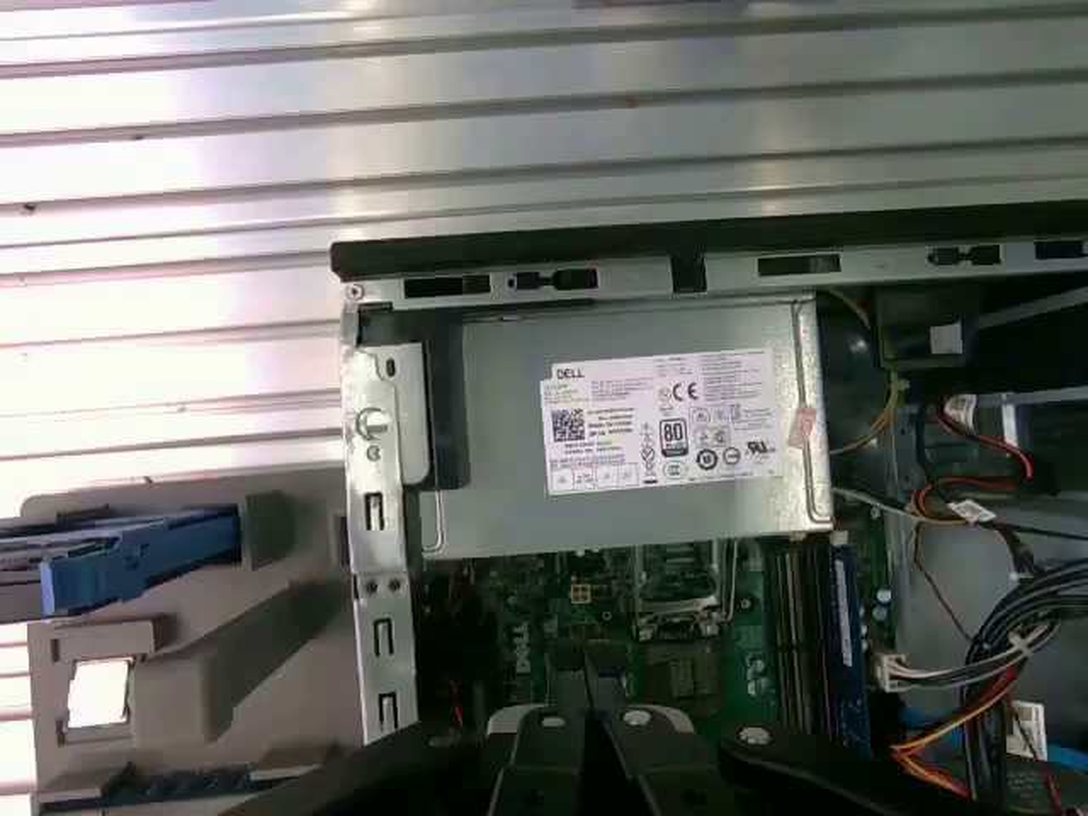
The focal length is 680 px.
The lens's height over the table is 37.6 centimetres.
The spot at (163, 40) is 0.0 centimetres above the table.
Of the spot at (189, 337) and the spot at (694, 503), the spot at (694, 503) is higher.
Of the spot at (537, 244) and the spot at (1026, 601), the spot at (1026, 601) is lower.
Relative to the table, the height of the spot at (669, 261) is 16.7 centimetres.
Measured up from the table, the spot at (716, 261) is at 16.7 centimetres.
